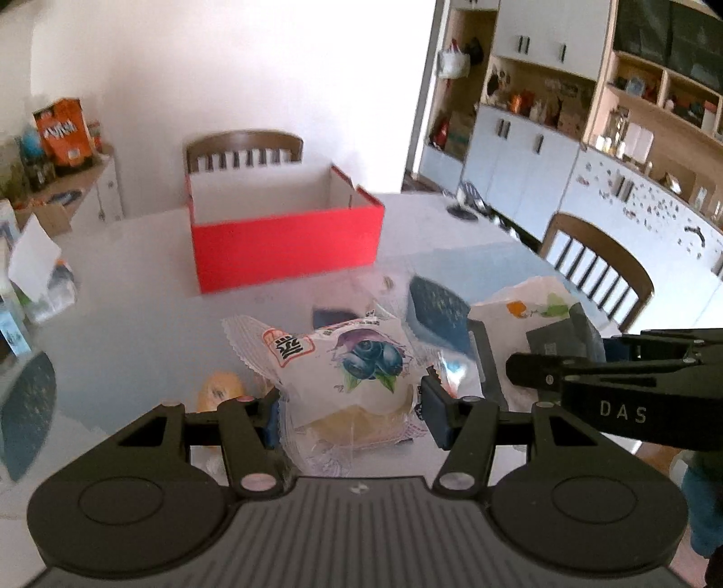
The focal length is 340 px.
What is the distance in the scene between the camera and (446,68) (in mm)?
2493

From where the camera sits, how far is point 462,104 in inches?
103.07

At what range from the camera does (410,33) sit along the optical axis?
1.10 metres

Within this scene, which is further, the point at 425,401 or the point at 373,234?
the point at 373,234

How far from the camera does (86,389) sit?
28.6cm

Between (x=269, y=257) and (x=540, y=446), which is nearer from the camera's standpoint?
(x=540, y=446)

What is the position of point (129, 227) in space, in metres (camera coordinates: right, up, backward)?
(-0.460, 0.149, -0.556)

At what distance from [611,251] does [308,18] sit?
1333mm

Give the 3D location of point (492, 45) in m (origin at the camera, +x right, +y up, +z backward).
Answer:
(1.067, 2.041, -1.966)

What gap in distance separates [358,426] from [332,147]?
4.633 feet

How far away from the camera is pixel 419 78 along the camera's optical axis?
1264mm

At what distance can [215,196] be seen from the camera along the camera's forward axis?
55.0 centimetres

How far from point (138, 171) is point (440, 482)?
139.0 centimetres

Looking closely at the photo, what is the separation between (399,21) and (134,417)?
155.5 cm

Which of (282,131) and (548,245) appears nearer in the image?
(548,245)

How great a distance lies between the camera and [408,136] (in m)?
1.45

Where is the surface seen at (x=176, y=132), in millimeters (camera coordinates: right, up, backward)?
(-672, 625, -1005)

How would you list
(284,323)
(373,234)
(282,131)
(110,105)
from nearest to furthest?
(284,323)
(373,234)
(110,105)
(282,131)

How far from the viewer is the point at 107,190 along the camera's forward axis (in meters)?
0.83

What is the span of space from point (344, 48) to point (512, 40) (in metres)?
1.73

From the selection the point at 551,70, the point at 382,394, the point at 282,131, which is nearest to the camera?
the point at 382,394

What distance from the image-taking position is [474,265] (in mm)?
609

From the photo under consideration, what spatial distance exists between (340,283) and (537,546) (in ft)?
1.55
